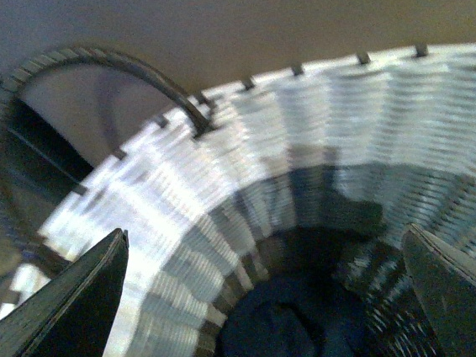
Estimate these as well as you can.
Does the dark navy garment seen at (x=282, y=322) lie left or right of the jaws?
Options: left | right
right
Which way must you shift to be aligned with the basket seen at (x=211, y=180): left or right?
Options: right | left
left
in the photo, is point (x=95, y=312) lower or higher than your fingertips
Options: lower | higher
lower
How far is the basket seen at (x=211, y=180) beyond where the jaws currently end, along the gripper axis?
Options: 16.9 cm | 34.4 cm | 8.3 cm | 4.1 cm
16.9 cm
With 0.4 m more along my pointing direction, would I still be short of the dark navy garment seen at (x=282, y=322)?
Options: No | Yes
No
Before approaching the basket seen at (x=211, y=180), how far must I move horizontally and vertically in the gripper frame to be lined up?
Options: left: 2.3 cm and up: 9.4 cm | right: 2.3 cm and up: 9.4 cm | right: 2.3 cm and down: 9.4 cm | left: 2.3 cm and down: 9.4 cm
left: 2.3 cm and down: 9.4 cm
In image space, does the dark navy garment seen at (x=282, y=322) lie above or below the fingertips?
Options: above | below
below
